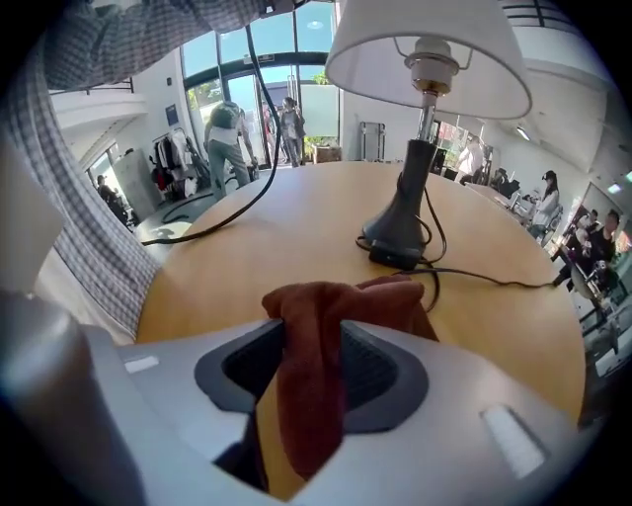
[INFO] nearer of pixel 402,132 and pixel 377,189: pixel 377,189
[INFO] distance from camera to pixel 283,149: 325 cm
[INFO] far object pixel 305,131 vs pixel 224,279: pixel 305,131
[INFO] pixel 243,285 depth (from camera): 15 cm
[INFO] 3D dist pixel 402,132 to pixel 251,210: 411 cm
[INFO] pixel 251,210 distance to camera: 28 cm
